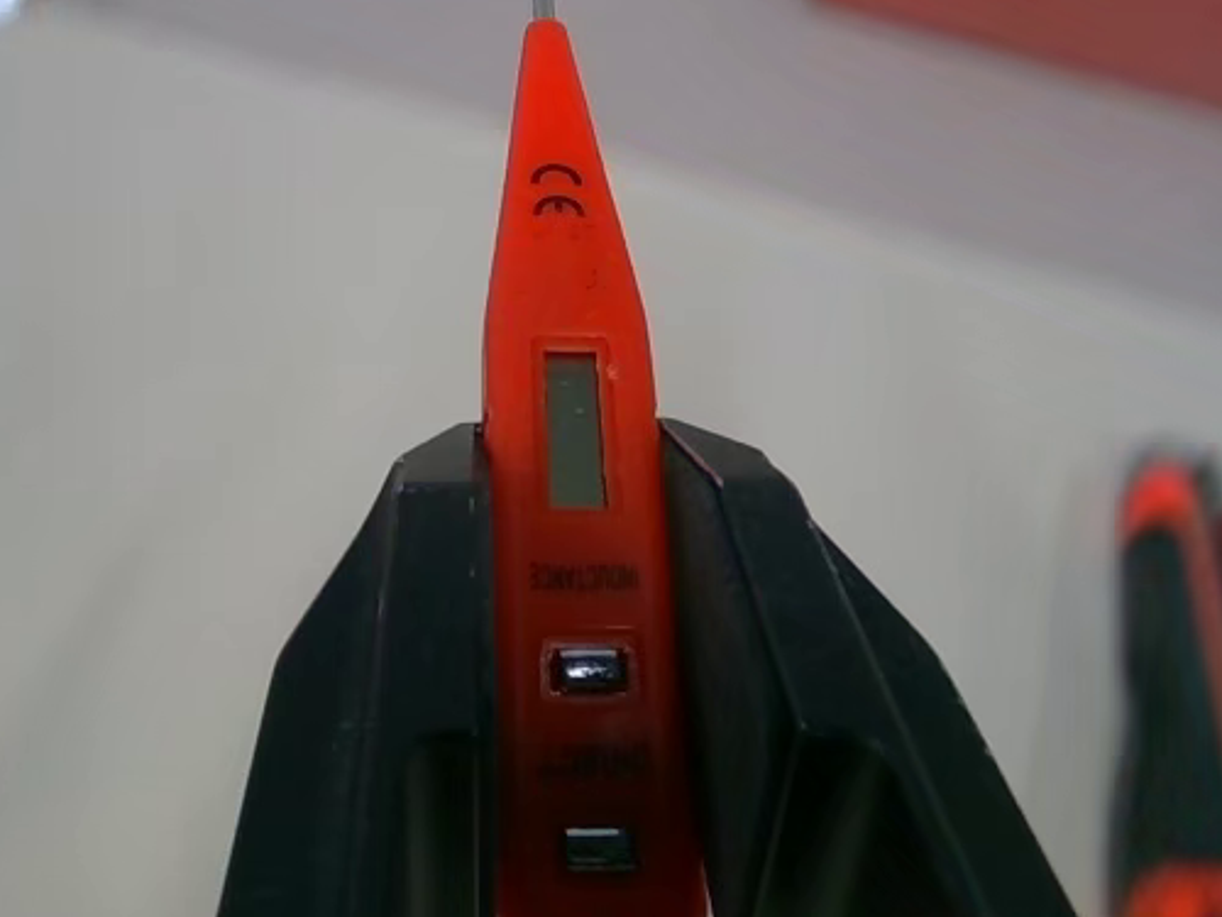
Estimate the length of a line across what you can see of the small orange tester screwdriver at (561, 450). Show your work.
Physical size ≈ 1.5 cm
Edges: (487, 452), (658, 448)
Size in the image = √((658 − 487)² + (452 − 448)²) = 171 px
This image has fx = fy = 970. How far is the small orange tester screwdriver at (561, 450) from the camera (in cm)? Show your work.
Distance = focal length × physical size / size in the image = 970 × 1.5 / 171 = 8.5 cm
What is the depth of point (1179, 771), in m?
0.14
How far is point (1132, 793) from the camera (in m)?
0.14
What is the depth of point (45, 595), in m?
0.14
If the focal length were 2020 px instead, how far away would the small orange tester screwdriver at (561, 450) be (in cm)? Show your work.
Distance = focal length × physical size / size in the image = 2020 × 1.5 / 171 = 17.7 cm
